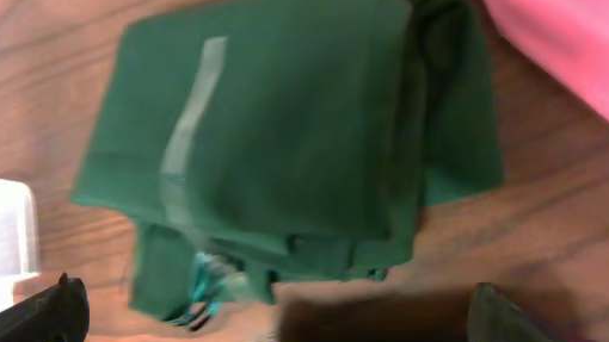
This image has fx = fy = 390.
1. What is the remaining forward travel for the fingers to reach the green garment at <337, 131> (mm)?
43
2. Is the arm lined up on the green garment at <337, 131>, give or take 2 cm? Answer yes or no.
No
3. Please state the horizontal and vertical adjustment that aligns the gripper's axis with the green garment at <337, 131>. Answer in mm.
right: 19 / up: 32
